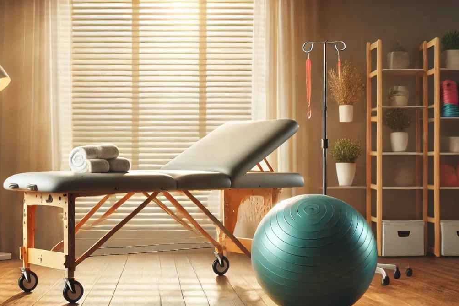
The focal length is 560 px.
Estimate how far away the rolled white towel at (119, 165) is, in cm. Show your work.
Opposite edges: (109, 164), (131, 164)
Actual size ≈ 9.7 cm
Size in pixels = 131 - 109 = 22 px
Distance from the camera = focal length * actual size / size in pixels = 560 * 9.7 / 22 = 246.9 cm
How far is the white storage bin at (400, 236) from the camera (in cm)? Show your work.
Opposite edges: (382, 238), (423, 238)
Actual size ≈ 27.7 cm
Size in pixels = 423 - 382 = 41 px
Distance from the camera = focal length * actual size / size in pixels = 560 * 27.7 / 41 = 378.3 cm
